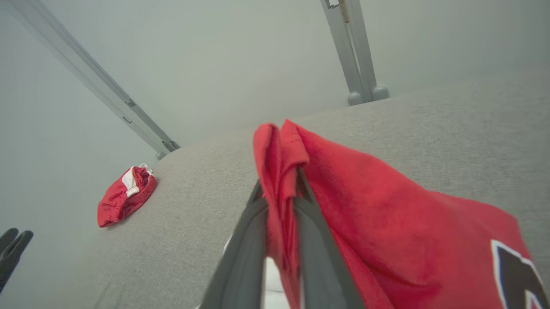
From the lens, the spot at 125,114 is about 94.5 cm away.
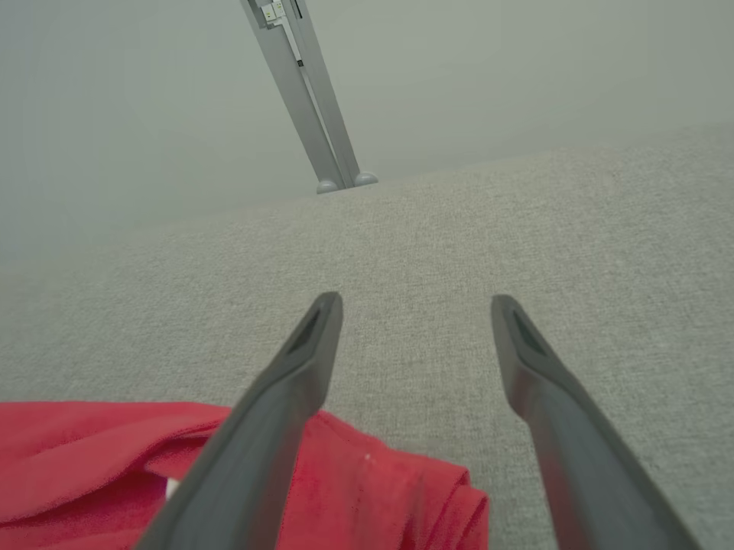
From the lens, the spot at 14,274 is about 38.7 cm away.
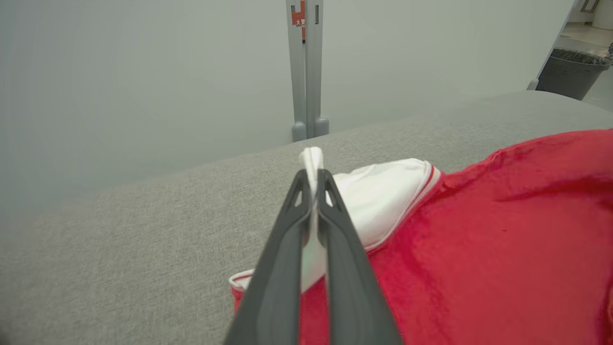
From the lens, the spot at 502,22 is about 66.4 cm away.
